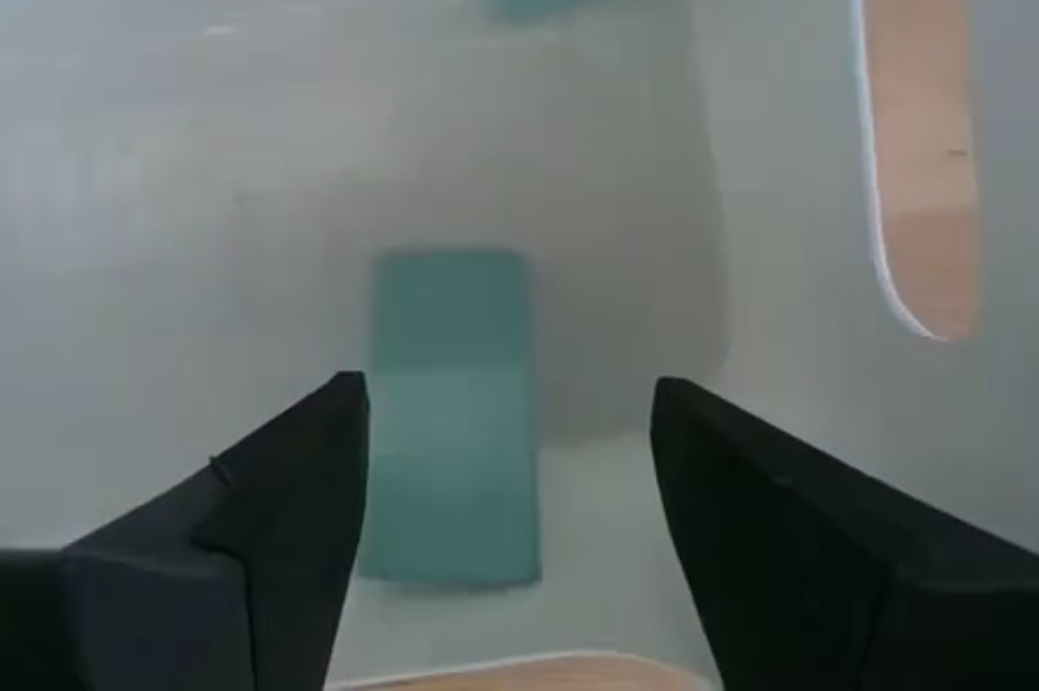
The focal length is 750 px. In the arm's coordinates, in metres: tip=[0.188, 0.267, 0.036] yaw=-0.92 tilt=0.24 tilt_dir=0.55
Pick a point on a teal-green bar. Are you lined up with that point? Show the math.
Teal-green bar: pixel (451, 413)
Spot straight below the gripper: (485, 356)
Gap right in the image ≈ -0.008 m
Gap up in the image ≈ -0.012 m
Image right, in the arm's axes = (cos(yaw), sin(yaw)) = (cos(-0.92), sin(-0.92)) = (0.606, -0.796)
Image up, in the arm's axes = (-sin(yaw), cos(yaw)) = (0.796, 0.606)
Move = gap right × image right + gap up × image up = -0.008 × (0.606, -0.796) + (-0.012) × (0.796, 0.606) = (-0.014, -0.001) m
Target = tip + move = (0.188, 0.267) + (-0.014, -0.001) = (0.174, 0.266) m
Length of the move = √((-0.014)² + (-0.001)²) = 0.014 m
Lined up (within 0.02 m)? 0.014 < 0.02, so yes
